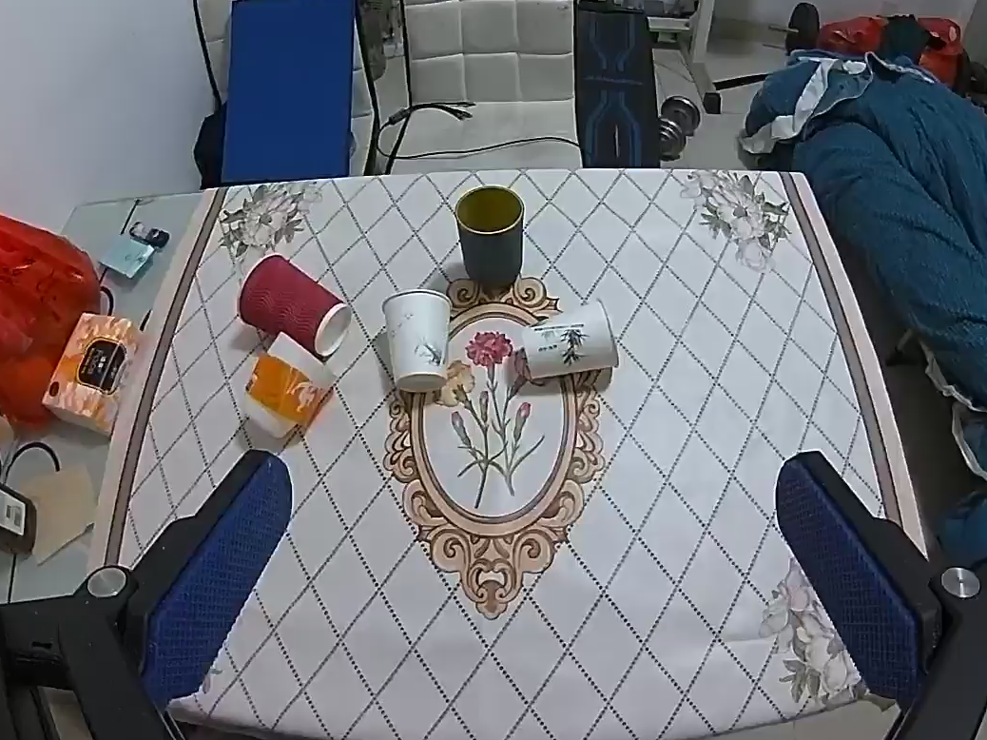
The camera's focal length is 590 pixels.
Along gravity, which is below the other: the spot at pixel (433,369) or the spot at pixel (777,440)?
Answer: spot at pixel (777,440)
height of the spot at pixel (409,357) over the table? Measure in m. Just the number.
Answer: 0.054
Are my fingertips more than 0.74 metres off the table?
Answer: Nope
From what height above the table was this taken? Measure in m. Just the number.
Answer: 0.547
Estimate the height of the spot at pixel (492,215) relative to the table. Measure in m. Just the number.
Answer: 0.084
